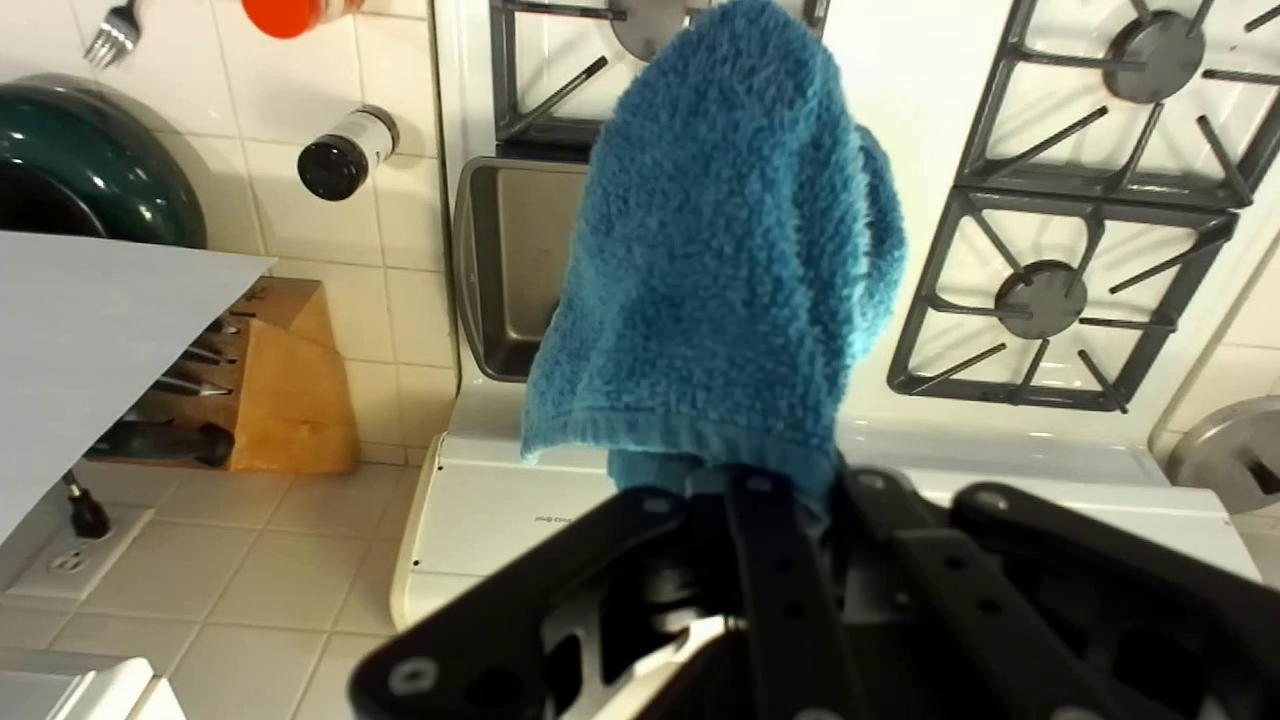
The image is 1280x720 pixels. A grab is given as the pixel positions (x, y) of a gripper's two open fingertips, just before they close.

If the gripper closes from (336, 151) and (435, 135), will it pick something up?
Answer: No

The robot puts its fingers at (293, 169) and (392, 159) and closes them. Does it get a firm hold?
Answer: Yes

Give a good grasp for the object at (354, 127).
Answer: [[305, 125], [374, 192]]

